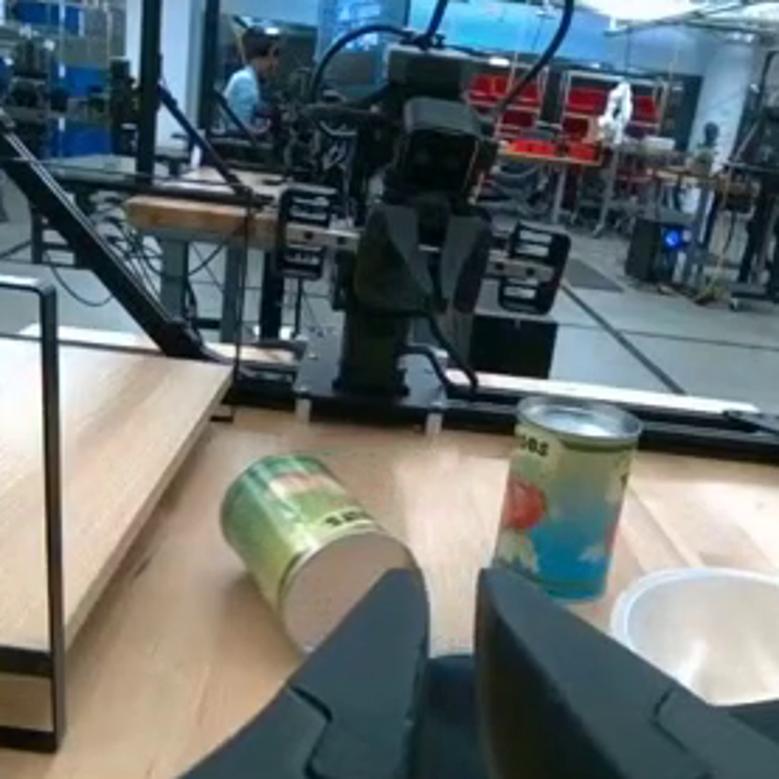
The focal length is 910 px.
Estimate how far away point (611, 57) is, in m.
5.27
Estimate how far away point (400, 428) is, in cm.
74.5
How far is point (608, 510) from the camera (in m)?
0.49
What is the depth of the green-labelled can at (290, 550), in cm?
41.8
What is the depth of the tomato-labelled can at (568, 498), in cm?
48.8
